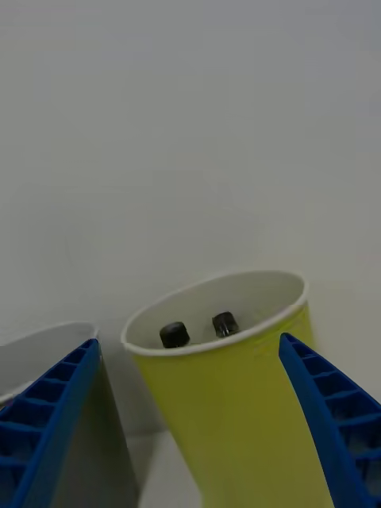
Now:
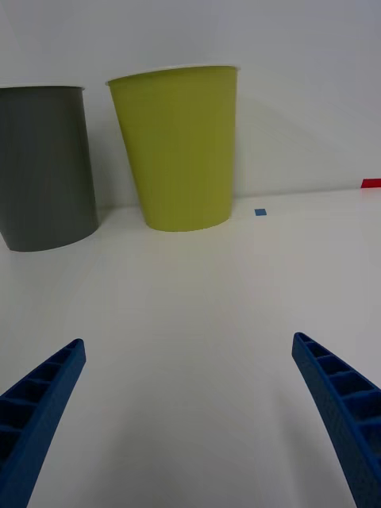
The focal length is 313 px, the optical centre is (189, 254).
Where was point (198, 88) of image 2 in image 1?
[257, 359]
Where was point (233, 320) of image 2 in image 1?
out of view
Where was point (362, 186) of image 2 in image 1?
out of view
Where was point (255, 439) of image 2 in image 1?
out of view
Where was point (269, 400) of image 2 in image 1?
out of view
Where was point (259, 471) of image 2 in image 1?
out of view
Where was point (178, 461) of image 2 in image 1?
out of view
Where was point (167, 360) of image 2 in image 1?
out of view
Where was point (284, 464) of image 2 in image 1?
out of view
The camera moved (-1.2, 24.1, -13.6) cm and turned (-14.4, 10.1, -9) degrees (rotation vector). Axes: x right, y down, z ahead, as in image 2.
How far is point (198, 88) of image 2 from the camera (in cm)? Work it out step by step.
Same point in image 1: (257, 359)
Lens distortion: small
Corrected for the turn = (257, 359) rotated by (14.4, -10.1, 9) degrees = (189, 280)
Disparity in y = 280 - 88 = 192 px
Pixels from centre = 280 - 254 = 26 px
Depth = (focal length * move down - pixels from centre * move ahead) / disparity = (313 * 24.1 - 26 * (-13.6)) / 192 = (7543.3 - (-353.6)) / 192 = 7896.9 / 192 = 41.1 cm
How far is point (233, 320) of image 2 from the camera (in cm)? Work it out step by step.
Same point in image 1: out of view, so can't triangulate
Estimated depth: about 28.4 cm
